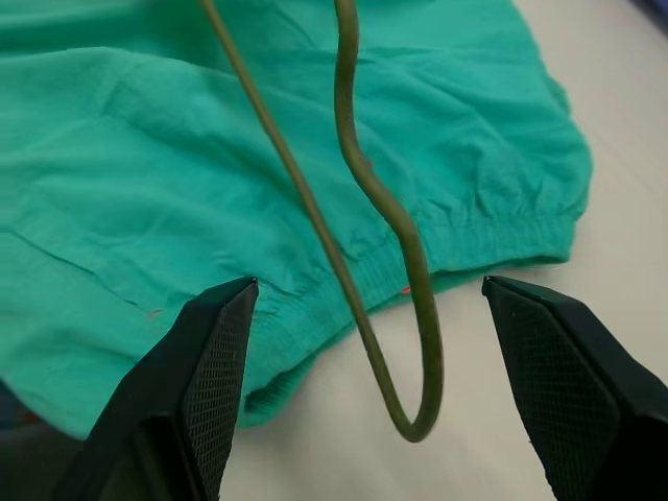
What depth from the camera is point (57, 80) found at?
0.191 metres

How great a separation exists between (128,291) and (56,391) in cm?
4.3

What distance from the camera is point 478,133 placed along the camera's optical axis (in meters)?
0.216

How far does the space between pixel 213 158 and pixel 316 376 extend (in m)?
0.108

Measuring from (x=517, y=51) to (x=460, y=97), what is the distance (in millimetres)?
88

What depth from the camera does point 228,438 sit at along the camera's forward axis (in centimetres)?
7.8

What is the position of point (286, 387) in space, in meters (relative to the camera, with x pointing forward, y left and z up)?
(0.170, 0.018, -0.056)

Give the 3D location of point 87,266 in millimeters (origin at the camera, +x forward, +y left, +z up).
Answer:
(165, 98, -6)

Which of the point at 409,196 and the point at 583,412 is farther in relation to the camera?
the point at 409,196

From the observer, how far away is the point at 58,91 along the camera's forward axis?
0.626ft

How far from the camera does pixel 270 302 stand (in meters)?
0.171

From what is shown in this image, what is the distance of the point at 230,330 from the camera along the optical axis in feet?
0.268

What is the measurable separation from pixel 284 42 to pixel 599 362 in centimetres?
20.9

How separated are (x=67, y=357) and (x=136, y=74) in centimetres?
12.6

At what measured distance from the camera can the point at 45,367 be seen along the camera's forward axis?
0.150 m

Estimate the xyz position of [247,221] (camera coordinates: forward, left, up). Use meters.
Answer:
(0.181, 0.036, 0.013)

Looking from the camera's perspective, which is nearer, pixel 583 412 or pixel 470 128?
pixel 583 412

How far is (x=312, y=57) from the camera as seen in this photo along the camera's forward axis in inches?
8.54

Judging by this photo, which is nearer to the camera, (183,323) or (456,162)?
(183,323)

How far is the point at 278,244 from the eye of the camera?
0.178 metres
